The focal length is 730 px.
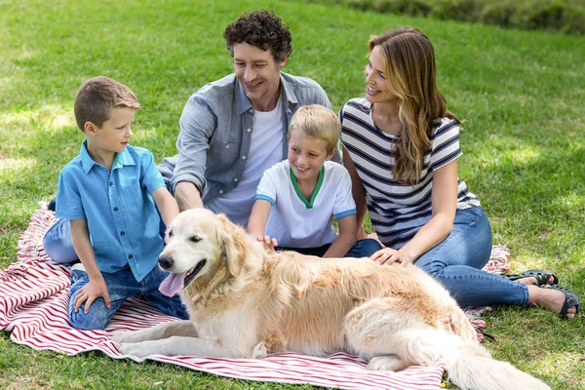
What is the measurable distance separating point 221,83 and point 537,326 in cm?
265

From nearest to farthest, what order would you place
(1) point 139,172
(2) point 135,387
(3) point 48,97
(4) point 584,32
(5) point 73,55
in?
(2) point 135,387, (1) point 139,172, (3) point 48,97, (5) point 73,55, (4) point 584,32

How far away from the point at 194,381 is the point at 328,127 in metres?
1.78

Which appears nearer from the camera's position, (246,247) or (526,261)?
(246,247)

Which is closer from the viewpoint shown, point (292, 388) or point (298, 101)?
point (292, 388)

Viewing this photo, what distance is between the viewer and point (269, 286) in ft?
13.2

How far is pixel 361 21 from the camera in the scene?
44.3 feet

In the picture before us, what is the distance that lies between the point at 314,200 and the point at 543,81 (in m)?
6.85

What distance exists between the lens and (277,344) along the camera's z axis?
4016 millimetres

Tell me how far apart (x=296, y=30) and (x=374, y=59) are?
795cm

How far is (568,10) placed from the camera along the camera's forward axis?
45.2 ft

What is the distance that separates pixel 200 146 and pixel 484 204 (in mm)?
2908

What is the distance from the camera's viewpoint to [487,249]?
4910 millimetres

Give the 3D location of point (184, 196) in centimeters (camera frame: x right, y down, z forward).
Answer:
(-69, 1, 470)

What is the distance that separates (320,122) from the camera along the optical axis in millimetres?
4551

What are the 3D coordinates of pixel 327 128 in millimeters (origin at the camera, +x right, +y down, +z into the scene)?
(216, -416, 4559)

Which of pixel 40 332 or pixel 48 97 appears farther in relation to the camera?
pixel 48 97

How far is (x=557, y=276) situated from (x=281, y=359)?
239cm

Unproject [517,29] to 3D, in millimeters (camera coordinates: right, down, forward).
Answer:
(4256, -3129, 13859)

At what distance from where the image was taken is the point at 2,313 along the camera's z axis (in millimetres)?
4234

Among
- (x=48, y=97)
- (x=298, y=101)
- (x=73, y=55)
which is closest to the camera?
(x=298, y=101)

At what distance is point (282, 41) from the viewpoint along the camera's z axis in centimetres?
487

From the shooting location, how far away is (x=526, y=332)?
4430 millimetres
